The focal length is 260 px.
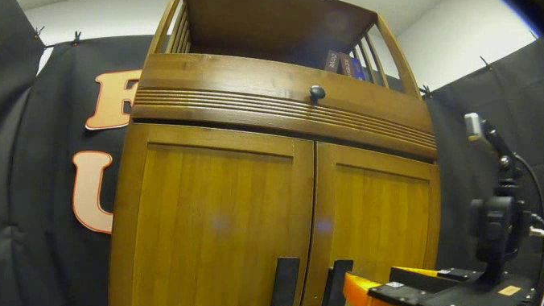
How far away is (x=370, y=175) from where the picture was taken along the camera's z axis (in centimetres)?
39.6

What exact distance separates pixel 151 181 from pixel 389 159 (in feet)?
1.234

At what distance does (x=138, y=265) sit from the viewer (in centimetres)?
27.4

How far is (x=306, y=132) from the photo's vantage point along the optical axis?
381 mm

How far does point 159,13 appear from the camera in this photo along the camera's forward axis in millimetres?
1037

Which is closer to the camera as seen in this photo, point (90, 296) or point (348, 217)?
point (348, 217)

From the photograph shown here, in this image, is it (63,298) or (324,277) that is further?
(63,298)

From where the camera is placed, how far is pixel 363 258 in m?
0.359

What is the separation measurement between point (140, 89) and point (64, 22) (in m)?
1.254

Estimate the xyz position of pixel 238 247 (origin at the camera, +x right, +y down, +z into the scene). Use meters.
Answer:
(-0.041, 0.141, 0.316)

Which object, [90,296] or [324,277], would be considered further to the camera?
[90,296]

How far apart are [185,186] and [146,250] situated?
112 millimetres

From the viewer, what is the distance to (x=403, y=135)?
0.432m

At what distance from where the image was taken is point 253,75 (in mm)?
402

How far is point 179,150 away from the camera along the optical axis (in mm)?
334

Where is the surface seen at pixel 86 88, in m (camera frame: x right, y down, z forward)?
(-0.731, -0.352, 0.841)

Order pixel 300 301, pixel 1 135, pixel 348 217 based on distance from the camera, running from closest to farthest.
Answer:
1. pixel 300 301
2. pixel 348 217
3. pixel 1 135

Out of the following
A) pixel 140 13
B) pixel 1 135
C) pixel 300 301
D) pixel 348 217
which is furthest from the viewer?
pixel 140 13

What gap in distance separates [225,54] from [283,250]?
82.9 centimetres

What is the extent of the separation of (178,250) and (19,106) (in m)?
1.033

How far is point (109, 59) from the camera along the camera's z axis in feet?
2.956

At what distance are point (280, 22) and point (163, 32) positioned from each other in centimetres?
45.0

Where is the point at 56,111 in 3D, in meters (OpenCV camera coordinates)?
(-0.843, -0.247, 0.773)
